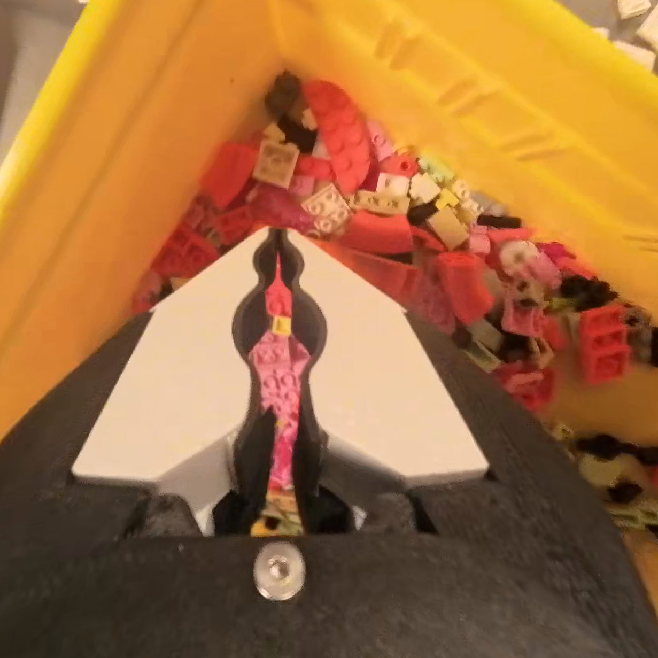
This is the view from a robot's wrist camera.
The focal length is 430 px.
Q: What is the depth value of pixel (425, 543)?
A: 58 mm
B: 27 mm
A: A: 58 mm
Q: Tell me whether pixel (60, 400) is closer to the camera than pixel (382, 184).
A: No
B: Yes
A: B: Yes
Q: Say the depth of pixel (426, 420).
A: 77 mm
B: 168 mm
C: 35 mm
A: A: 77 mm
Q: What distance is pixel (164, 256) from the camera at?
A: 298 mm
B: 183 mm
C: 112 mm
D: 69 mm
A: B: 183 mm
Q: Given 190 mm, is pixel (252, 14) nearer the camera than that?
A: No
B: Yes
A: B: Yes
